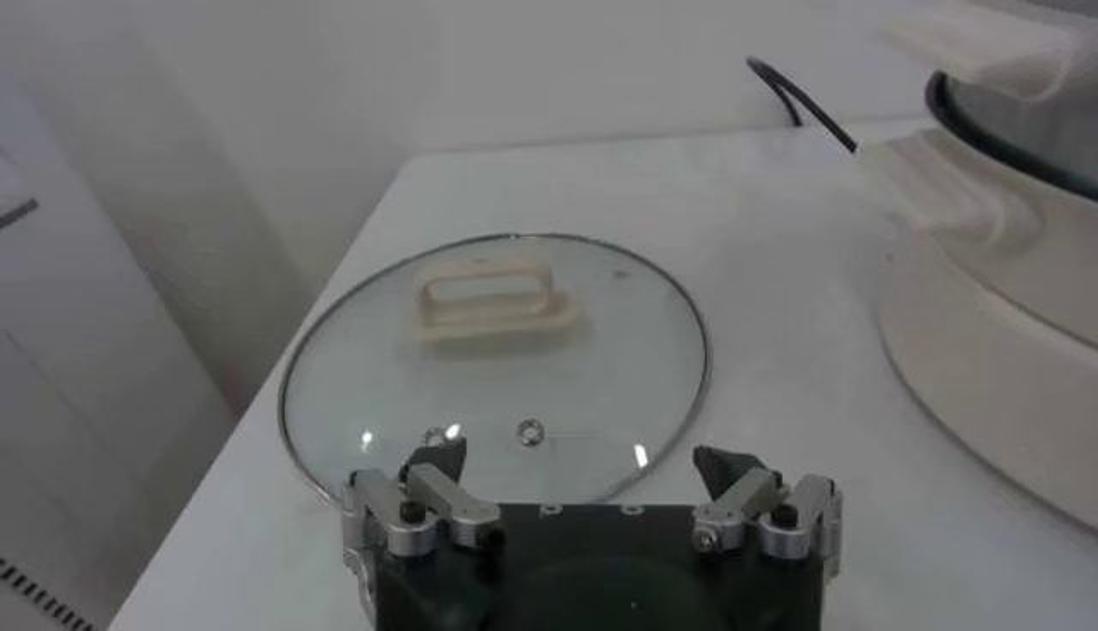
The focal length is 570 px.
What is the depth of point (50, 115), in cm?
63.2
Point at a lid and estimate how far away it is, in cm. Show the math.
Position in the image: (520, 342)
Edge pixels: (289, 368), (707, 368)
Span in pixels = 707 − 289 = 418 px
Real span ≈ 27.4 cm
Depth = focal length × real span ÷ span in pixels = 570 × 27.4 ÷ 418 = 37.4 cm
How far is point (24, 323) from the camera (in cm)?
48.3
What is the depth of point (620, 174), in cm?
57.4
